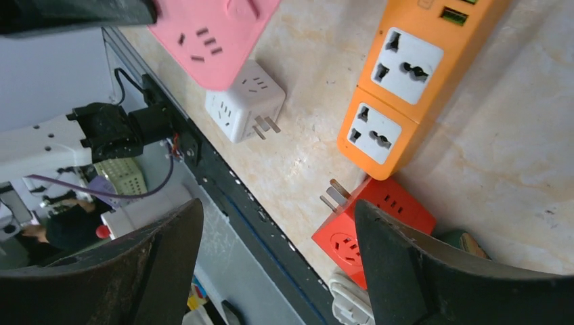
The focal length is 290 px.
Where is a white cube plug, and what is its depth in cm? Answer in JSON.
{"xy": [244, 101], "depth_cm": 26.5}
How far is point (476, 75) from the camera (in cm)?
16.8
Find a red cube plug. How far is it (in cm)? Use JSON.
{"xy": [344, 242], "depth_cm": 21.3}
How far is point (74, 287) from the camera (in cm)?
5.7
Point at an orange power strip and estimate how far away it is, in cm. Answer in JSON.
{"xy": [406, 88], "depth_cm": 17.0}
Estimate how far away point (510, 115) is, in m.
0.16
